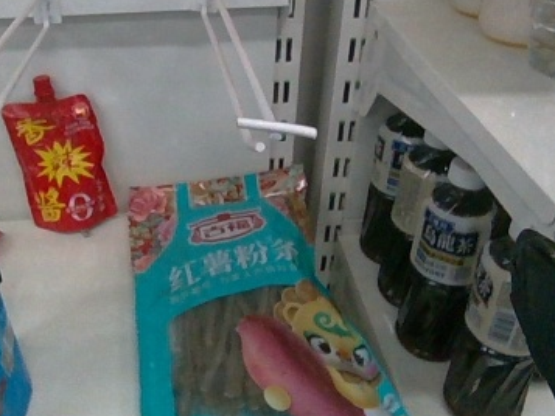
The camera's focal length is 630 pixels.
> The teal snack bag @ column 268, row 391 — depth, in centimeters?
46.0cm from the camera.
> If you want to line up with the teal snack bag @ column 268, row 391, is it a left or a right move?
My answer: right.
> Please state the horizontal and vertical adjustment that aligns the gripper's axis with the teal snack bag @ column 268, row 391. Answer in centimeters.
Shift 4.9cm to the right and 32.8cm down.
